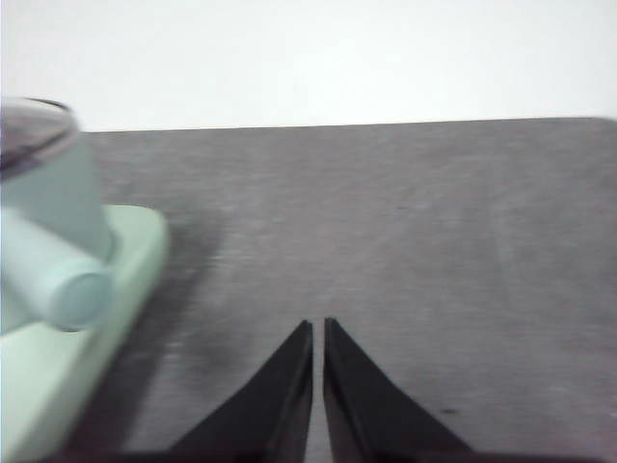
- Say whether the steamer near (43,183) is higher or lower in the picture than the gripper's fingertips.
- Higher.
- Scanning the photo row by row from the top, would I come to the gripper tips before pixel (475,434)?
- Yes.
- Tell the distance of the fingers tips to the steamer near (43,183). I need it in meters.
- 0.188 m.
